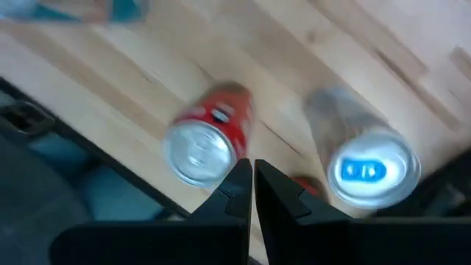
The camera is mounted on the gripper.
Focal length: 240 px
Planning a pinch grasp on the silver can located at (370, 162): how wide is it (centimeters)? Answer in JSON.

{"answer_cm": 5.2}

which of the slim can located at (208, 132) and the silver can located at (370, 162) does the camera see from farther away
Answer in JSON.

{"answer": "slim can"}

